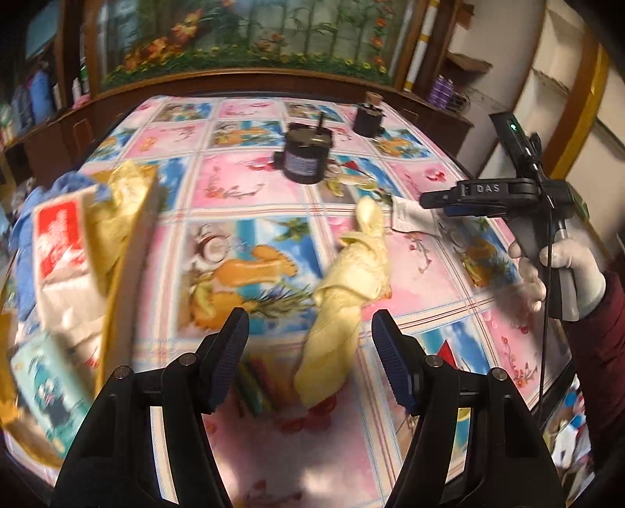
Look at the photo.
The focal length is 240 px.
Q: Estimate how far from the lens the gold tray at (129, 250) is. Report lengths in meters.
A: Measured from the camera, the gold tray at (129, 250) is 0.147 m away.
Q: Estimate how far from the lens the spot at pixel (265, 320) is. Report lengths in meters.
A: Measured from the camera, the spot at pixel (265, 320) is 0.177 m away.
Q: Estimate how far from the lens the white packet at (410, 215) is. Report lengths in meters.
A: Measured from the camera, the white packet at (410, 215) is 0.284 m away.
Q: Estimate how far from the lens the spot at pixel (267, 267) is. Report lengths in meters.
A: Measured from the camera, the spot at pixel (267, 267) is 0.208 m away.
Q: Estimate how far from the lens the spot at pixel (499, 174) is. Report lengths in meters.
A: Measured from the camera, the spot at pixel (499, 174) is 1.037 m away.
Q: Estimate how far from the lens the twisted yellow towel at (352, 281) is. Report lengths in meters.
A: Measured from the camera, the twisted yellow towel at (352, 281) is 0.176 m away.
